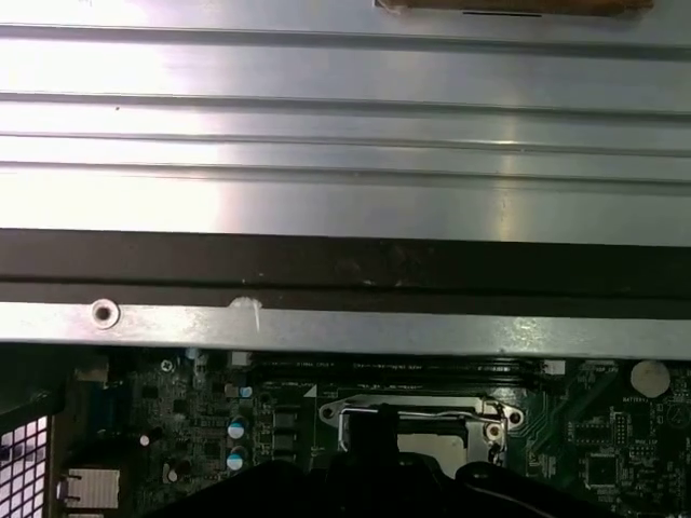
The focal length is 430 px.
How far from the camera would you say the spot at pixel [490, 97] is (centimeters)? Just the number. 24.6
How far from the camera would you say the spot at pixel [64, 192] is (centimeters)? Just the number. 23.7
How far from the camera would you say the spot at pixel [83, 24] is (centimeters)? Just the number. 24.4
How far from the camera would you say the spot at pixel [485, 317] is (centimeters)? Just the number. 6.9
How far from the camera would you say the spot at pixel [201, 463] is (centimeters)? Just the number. 21.5
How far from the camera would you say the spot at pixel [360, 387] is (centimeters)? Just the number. 21.6
